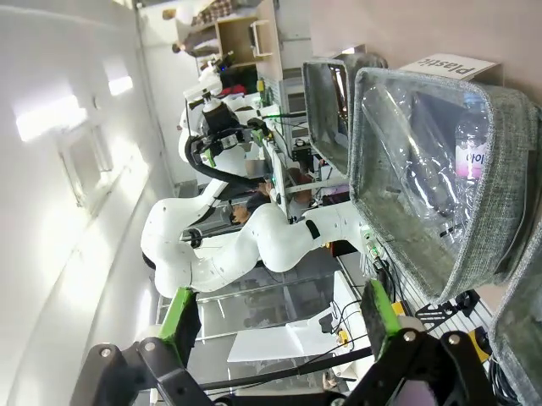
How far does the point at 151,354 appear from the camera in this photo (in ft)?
0.292

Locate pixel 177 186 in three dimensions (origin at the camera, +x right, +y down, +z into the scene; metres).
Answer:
(-1.765, -0.407, 5.560)

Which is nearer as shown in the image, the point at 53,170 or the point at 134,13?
the point at 53,170

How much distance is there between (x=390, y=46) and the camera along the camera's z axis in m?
0.431

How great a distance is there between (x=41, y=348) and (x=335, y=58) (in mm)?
2180

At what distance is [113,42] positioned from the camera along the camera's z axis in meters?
3.489

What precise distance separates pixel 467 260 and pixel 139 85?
5.266 metres

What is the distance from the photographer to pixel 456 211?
0.370 m

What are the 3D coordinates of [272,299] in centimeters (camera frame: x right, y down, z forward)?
(0.7, 107.0, 347.6)

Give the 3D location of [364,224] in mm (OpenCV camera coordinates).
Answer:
(268, 47, 859)

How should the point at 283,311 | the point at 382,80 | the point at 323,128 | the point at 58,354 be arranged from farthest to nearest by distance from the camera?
the point at 283,311 > the point at 58,354 > the point at 323,128 > the point at 382,80

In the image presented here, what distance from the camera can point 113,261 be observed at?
270.6 cm

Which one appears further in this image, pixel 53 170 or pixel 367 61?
pixel 53 170

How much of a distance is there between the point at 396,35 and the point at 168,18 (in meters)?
5.086

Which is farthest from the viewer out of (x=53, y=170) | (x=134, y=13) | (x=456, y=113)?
(x=134, y=13)

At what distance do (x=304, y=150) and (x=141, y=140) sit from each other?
9.873 ft

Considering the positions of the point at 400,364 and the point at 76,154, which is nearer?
the point at 400,364

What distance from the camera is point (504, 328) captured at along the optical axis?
20.7 cm

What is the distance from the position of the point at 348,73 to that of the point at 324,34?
31.3 centimetres

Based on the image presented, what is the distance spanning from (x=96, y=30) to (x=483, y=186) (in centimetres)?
423.4

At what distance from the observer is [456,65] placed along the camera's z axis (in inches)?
10.32

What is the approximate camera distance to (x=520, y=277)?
0.182m

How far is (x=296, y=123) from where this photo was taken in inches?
80.35
